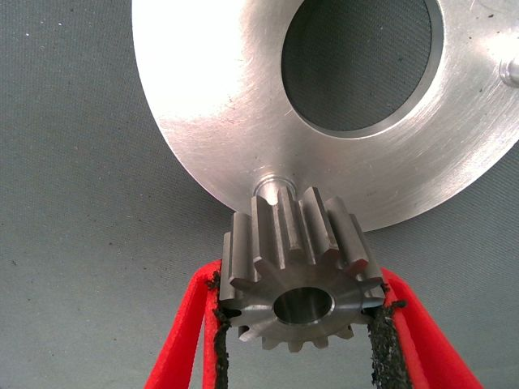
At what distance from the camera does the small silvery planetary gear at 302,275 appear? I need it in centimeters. The small silvery planetary gear at 302,275 sits about 7 cm away.
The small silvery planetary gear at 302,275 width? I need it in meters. Somewhere near 0.04 m.
